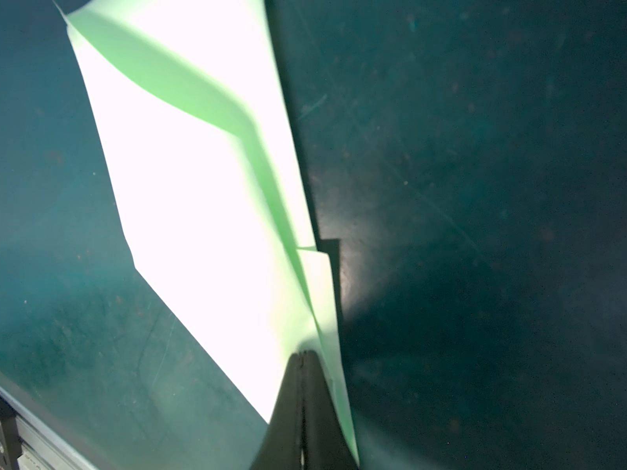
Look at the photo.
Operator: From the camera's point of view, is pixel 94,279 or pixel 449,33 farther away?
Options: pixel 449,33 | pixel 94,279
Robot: pixel 94,279
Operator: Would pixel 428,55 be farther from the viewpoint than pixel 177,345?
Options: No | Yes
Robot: No
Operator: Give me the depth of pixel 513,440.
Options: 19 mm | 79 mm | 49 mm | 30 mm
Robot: 79 mm
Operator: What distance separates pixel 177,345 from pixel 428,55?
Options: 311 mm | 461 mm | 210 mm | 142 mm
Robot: 142 mm
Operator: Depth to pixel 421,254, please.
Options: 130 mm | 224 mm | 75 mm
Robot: 75 mm
